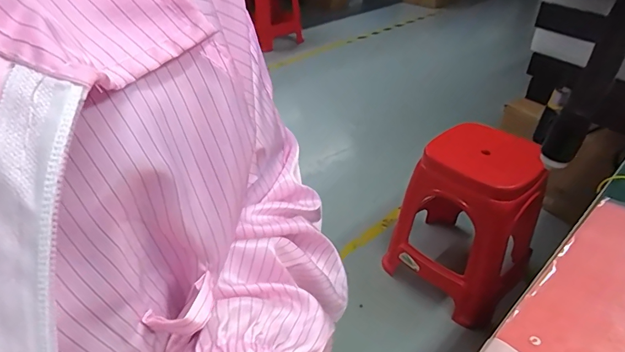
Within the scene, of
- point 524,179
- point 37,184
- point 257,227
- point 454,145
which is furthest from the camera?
point 454,145

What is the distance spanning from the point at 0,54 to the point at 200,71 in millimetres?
69

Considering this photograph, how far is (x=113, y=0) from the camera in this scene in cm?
13.8

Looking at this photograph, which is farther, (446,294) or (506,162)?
(446,294)

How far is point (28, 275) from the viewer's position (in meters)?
0.099

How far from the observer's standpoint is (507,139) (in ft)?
3.810

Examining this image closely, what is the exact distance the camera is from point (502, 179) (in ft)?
3.282

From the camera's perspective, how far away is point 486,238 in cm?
104.4

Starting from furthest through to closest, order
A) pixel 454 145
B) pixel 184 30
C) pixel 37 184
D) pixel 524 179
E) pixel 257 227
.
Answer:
pixel 454 145 → pixel 524 179 → pixel 257 227 → pixel 184 30 → pixel 37 184

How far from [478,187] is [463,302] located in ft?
1.108

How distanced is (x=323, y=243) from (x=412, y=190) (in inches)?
37.79

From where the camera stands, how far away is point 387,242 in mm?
1359

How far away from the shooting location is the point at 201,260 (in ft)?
0.593

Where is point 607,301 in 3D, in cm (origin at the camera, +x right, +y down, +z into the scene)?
(21.0, 8.9, 29.5)

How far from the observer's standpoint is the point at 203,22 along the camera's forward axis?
153 mm

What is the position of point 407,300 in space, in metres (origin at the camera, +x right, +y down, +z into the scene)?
(0.296, 0.388, 1.290)

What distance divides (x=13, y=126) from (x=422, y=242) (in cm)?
160.1

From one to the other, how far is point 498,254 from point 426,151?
0.317m

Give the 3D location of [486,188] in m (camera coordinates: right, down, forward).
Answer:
(0.420, 0.031, 0.999)

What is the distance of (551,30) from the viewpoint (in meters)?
1.663

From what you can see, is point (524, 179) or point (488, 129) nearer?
point (524, 179)

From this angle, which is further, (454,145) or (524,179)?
(454,145)

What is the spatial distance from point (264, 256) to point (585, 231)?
296 mm
